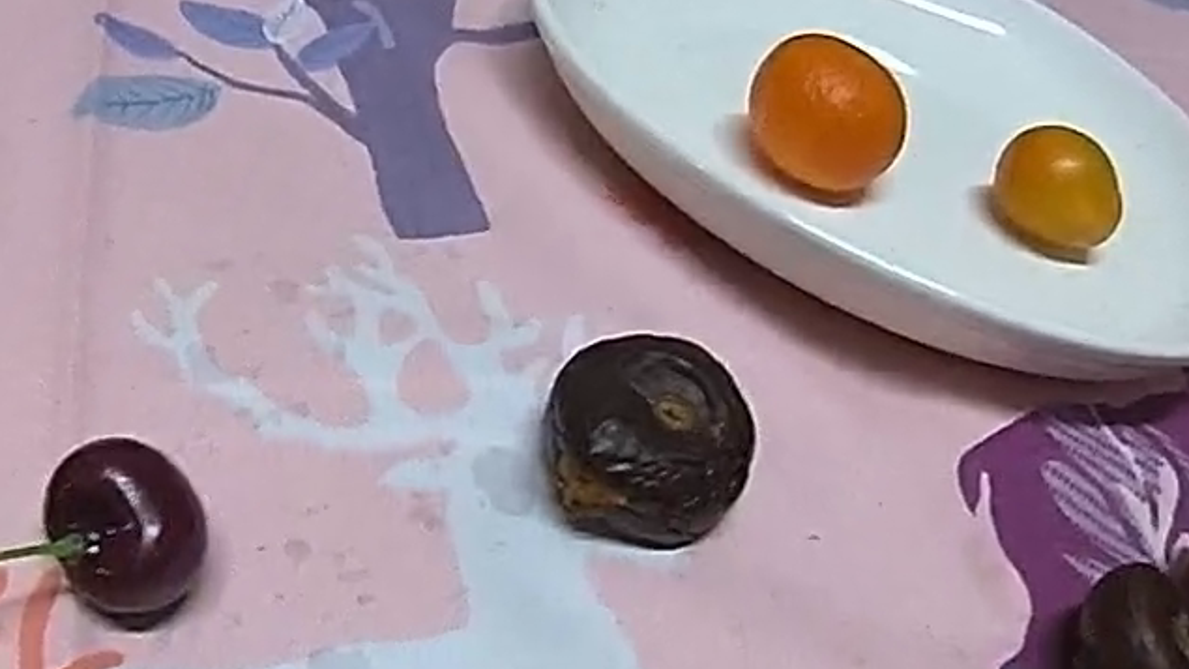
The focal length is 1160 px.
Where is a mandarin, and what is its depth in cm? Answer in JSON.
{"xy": [828, 107], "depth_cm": 29.5}
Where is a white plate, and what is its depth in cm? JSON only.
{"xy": [1152, 310], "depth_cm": 31.4}
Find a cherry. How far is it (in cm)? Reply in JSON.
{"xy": [128, 529], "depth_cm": 17.9}
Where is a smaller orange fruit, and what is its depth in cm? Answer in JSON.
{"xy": [1055, 188], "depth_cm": 31.0}
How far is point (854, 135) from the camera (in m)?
0.297
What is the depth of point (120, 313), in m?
0.237
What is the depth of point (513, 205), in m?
0.288
